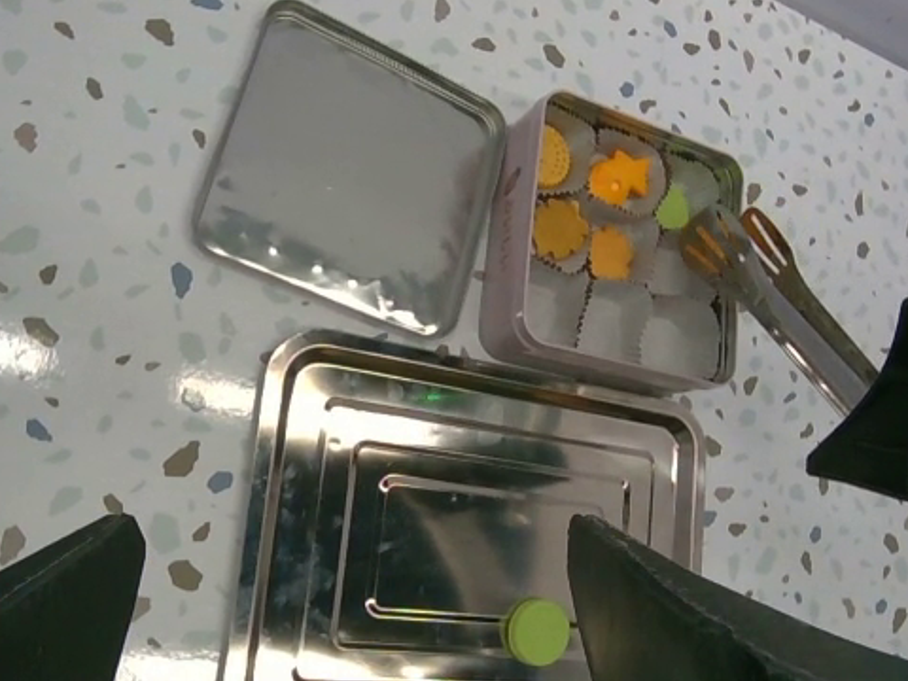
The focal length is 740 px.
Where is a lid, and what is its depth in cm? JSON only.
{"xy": [349, 188], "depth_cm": 49.1}
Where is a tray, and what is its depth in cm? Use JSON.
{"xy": [424, 477], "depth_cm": 48.9}
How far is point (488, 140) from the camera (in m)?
0.537
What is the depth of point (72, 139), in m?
0.428
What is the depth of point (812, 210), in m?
0.663
